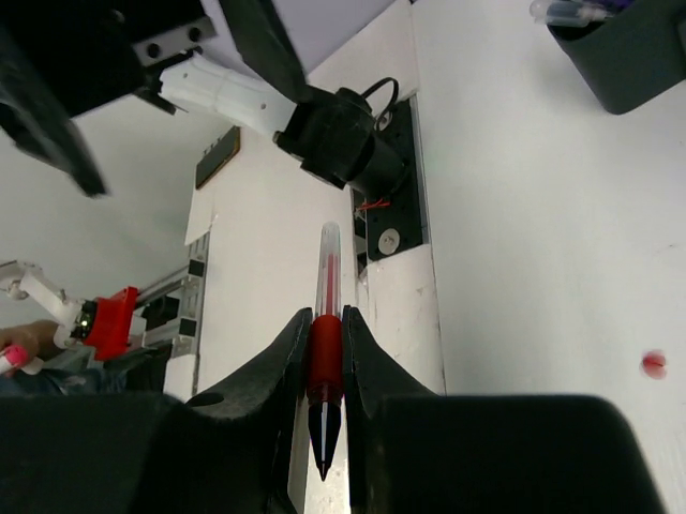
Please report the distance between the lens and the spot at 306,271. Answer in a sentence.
The depth at the spot at 306,271 is 0.574 metres.
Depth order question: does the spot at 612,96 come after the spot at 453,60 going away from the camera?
no
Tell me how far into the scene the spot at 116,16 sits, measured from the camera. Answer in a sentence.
From the lens, the spot at 116,16 is about 0.170 metres away.
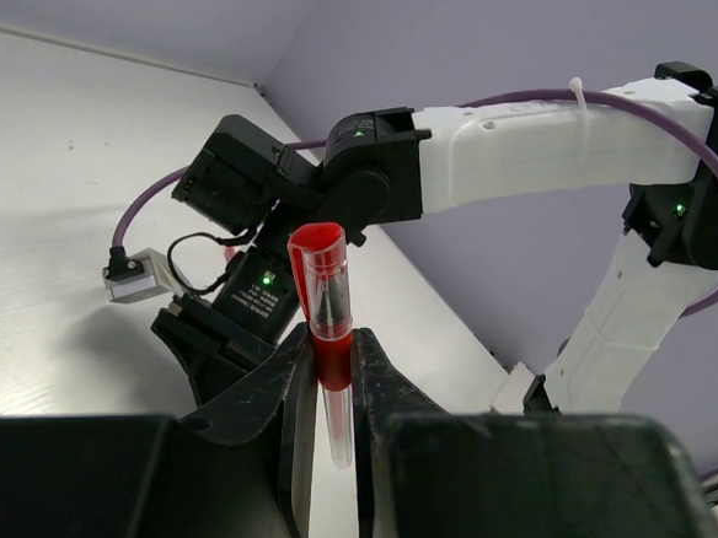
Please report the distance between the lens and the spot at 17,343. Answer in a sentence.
The depth at the spot at 17,343 is 0.324 metres.
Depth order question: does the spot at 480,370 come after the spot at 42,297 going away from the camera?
yes
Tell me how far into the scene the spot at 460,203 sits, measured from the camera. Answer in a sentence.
From the lens, the spot at 460,203 is about 0.316 metres away.
